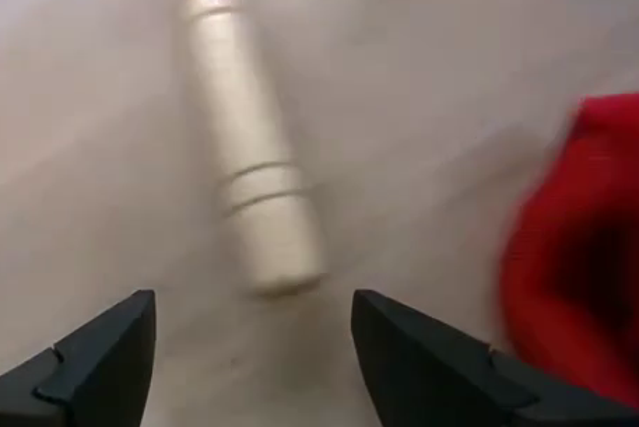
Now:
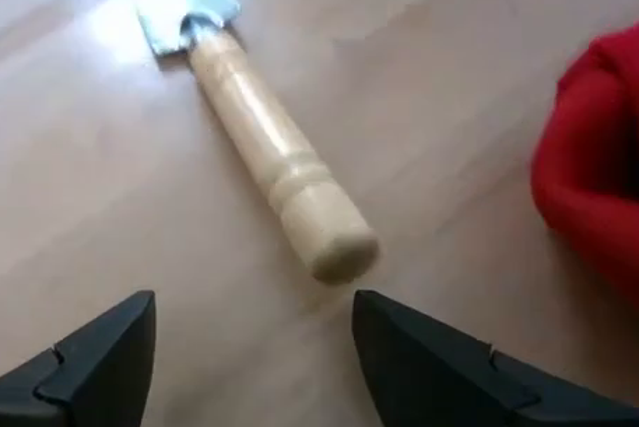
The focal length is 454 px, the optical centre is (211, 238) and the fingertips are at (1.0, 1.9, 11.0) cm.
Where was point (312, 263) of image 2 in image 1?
[256, 288]
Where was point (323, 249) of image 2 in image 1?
[267, 282]
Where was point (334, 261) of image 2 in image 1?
[278, 291]
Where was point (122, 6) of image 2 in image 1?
out of view
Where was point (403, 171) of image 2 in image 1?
[396, 151]
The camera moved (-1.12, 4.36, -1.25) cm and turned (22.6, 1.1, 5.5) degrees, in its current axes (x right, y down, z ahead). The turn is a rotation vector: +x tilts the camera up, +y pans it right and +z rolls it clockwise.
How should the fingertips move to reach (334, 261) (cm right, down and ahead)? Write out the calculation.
Same point in image 1: (278, 291)
Lens distortion: small
With the camera's turn undone = (278, 291) rotated by (-22.6, -1.1, -5.5) degrees = (292, 484)
Parallax in y = 484 − 261 = 223 px
Pixels from centre = 484 − 238 = 246 px
Depth = (focal length × move down − pixels from centre × move ahead) / parallax = (454 × 4.36 − 246 × (-1.25)) / 223 = (1979.44 − (-307.5)) / 223 = 2286.94 / 223 = 10.3 cm
Right of the camera = (x − centre x) × depth / focal length = (334 − 211) × 10.3 / 454 = 2.8 cm
Down from the camera = (y − centre y) × depth / focal length = (261 − 238) × 10.3 / 454 = 0.5 cm
From the fingertips = (right, down, depth) − fingertips = (2.8, 0.5, 10.3) − (1.0, 1.9, 11.0) = (1.8, -1.4, -0.7) cm
If I closed now, would that point be between the fingertips? maybe
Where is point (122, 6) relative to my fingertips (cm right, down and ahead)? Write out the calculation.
Same point in image 1: out of view, so can't triangulate
Depth ≈ 21.1 cm
Right of the camera = (x − centre x) × depth / focal length = (122 − 211) × 21.1 / 454 = -4.1 cm
Down from the camera = (y − centre y) × depth / focal length = (6 − 238) × 21.1 / 454 = -10.8 cm
From the fingertips = (right, down, depth) − fingertips = (-4.1, -10.8, 21.1) − (1.0, 1.9, 11.0) = (-5.1, -12.7, 10.1) cm
If I closed now, would that point be between the fingertips? no
